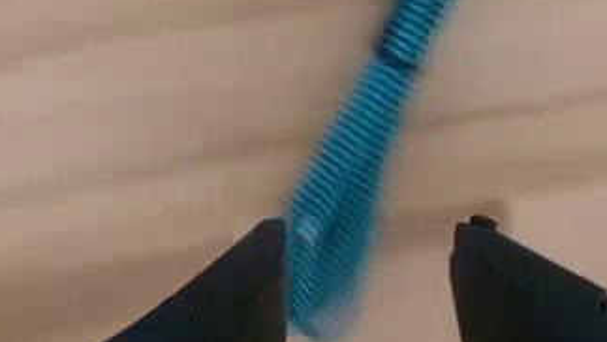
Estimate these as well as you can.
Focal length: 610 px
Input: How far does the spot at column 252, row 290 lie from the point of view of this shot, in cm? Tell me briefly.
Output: The spot at column 252, row 290 sits about 7.6 cm away.
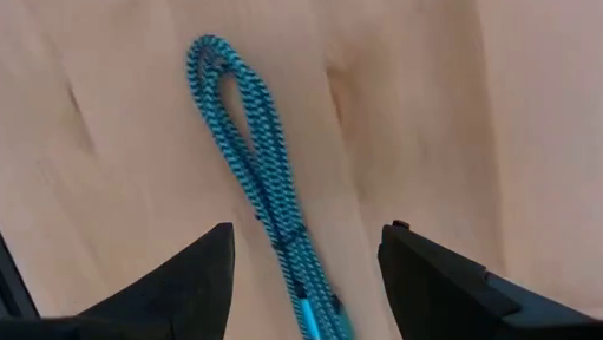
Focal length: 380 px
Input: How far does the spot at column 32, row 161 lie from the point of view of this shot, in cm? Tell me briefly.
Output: The spot at column 32, row 161 sits about 14.7 cm away.
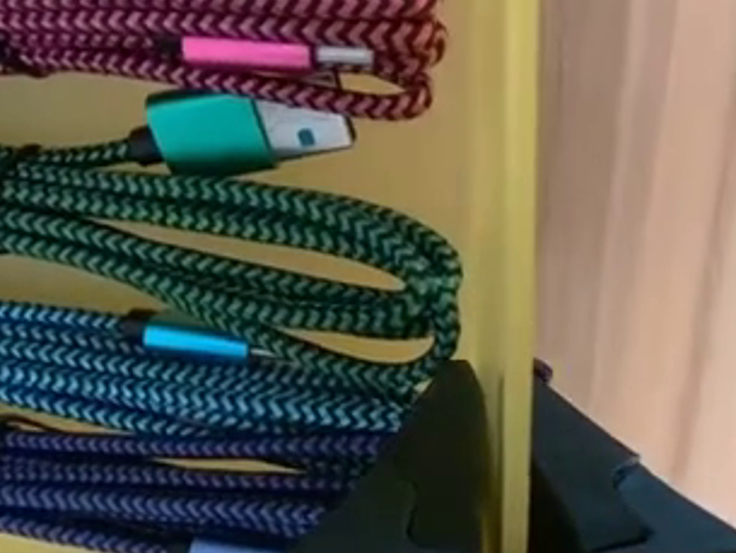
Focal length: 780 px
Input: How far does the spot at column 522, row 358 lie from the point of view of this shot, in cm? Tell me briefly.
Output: The spot at column 522, row 358 sits about 8.5 cm away.
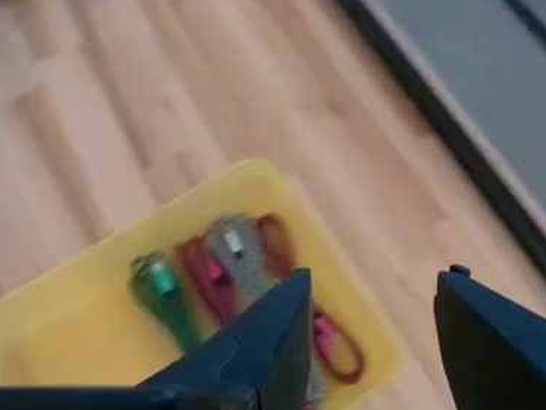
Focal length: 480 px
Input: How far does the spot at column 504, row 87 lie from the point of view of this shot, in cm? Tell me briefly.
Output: The spot at column 504, row 87 sits about 151.6 cm away.
